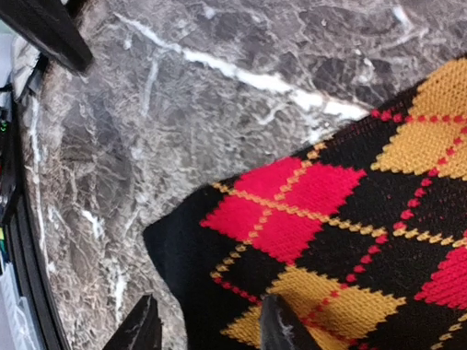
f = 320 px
Query: Where does the knit sit relative to the end effector, in its frame, along all three axes? In millimeters, please. Tell me briefly.
Result: 47mm to the right, 34mm up and 1mm back from the fingertips.
